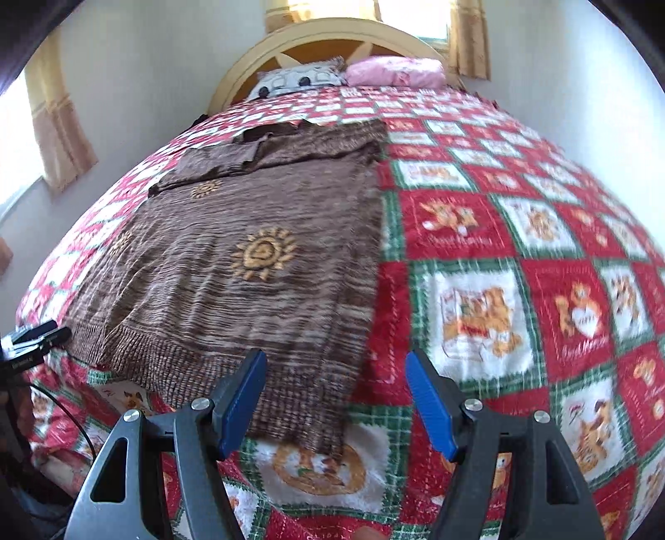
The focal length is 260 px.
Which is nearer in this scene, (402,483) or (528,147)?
(402,483)

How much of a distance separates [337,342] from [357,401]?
0.034m

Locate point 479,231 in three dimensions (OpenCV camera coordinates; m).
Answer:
(0.115, -0.042, 0.178)

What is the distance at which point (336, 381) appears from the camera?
123 millimetres

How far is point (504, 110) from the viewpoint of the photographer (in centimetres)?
129.4

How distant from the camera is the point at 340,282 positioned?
0.158 m

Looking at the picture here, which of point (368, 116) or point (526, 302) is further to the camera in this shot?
point (368, 116)

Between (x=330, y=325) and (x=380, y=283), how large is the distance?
43 millimetres

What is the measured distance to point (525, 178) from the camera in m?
0.253

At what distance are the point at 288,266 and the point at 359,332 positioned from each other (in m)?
0.071

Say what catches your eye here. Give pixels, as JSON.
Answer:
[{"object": "black cable", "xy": [70, 415]}]

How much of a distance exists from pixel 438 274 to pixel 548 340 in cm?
9.1

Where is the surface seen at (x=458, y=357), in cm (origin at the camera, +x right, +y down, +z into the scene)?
(6.9, 4.1, 12.7)

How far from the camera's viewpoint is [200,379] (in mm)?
133

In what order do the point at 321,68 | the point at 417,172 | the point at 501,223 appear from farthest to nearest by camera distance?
the point at 321,68 → the point at 417,172 → the point at 501,223

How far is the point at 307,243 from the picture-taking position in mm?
188

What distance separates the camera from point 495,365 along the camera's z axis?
0.394 ft

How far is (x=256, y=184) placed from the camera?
291 millimetres
